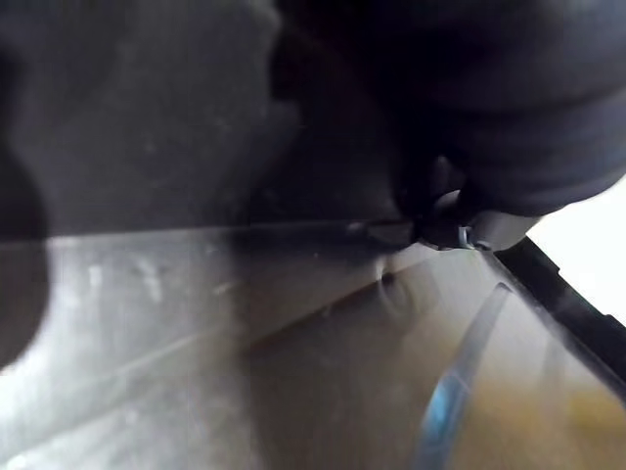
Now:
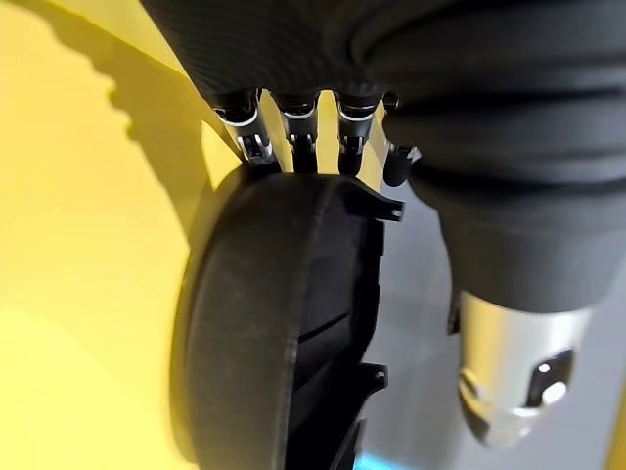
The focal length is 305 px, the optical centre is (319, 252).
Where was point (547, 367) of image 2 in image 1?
moved
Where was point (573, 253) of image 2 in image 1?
moved
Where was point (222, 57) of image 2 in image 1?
moved
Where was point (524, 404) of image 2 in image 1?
moved
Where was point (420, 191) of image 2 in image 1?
on the gripper
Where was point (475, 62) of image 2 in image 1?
on the gripper
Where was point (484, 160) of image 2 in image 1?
on the gripper
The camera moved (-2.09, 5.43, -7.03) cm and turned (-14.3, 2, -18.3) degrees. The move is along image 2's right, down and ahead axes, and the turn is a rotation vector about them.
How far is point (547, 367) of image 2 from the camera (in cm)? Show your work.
Match in image 1: it moved, so can't triangulate
Estimated depth ≈ 6.4 cm
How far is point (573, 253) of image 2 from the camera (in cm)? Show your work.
Match in image 1: it moved, so can't triangulate
Estimated depth ≈ 5.2 cm
